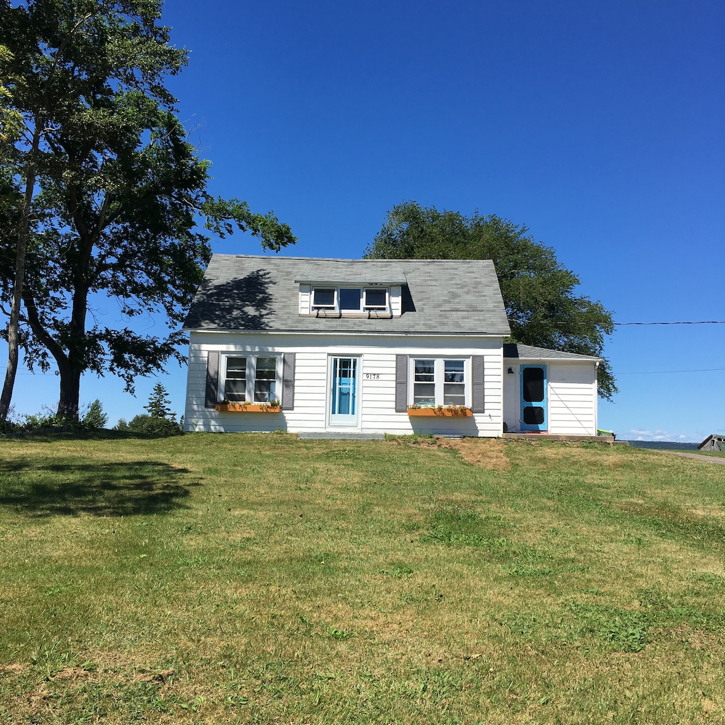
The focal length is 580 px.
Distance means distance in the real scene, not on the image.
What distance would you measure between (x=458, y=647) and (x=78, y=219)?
2254 cm

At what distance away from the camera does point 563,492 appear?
37.1 feet

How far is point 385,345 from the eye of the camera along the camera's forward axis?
19.2 m

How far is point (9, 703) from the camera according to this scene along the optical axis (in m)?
3.58

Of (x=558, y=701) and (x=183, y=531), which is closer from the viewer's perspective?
(x=558, y=701)

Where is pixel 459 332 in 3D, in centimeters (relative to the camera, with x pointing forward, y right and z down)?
(1900, 315, -97)

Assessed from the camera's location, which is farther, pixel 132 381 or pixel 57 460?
pixel 132 381

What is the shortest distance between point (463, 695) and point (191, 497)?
6.57m

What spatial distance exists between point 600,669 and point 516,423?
16100 millimetres

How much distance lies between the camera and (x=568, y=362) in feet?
64.6

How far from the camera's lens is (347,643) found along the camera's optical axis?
14.8 feet

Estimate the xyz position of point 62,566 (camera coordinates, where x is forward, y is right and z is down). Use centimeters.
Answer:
(602, -309, 210)

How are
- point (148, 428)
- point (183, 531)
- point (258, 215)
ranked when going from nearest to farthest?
1. point (183, 531)
2. point (258, 215)
3. point (148, 428)

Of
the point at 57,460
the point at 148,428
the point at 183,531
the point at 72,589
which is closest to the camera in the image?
the point at 72,589

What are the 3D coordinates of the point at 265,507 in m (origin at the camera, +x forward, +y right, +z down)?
(8.95, -1.49, 2.23)

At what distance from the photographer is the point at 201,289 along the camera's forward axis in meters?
21.3

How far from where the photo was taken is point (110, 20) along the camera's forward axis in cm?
2059

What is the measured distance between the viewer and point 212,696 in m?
3.72

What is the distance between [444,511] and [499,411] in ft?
34.2

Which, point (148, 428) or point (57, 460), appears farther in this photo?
point (148, 428)

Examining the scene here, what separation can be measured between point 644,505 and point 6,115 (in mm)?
17640

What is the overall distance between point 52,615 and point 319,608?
219 centimetres

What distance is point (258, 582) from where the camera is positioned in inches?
225
